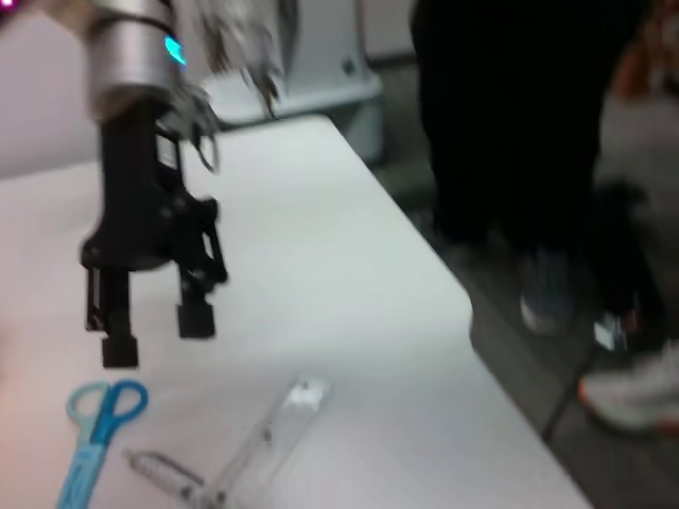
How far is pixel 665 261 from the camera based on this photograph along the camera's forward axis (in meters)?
1.491

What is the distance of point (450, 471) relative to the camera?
1.249 feet

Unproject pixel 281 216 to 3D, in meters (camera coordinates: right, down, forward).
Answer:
(-0.049, -0.039, 0.628)

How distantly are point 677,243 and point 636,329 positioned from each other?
31.2 centimetres

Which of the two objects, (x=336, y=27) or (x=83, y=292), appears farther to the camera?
(x=336, y=27)

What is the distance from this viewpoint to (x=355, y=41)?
203.0 cm

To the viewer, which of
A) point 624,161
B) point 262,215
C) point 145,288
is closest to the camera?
point 145,288

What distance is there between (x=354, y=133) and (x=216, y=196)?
1.494 metres

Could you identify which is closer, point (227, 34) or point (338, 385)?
point (338, 385)

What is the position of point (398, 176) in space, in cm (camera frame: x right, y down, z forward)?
(21.1, -25.8, 206.5)

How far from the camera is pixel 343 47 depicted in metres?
2.022

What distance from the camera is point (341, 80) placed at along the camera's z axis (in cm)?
208.1

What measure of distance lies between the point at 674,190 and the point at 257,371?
1.551 m

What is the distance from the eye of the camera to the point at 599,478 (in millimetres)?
1150

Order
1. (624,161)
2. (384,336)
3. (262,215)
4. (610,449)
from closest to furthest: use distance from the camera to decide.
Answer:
(384,336) < (262,215) < (610,449) < (624,161)

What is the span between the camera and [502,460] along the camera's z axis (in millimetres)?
384

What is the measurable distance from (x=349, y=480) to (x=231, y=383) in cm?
11.7

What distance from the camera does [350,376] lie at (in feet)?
1.474

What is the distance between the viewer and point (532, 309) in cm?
145.6

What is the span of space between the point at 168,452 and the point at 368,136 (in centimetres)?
180.8

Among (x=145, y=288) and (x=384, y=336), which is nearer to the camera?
(x=384, y=336)

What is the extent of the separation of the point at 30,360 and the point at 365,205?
323 mm

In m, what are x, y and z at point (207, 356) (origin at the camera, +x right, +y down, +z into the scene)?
(-0.092, 0.074, 0.479)
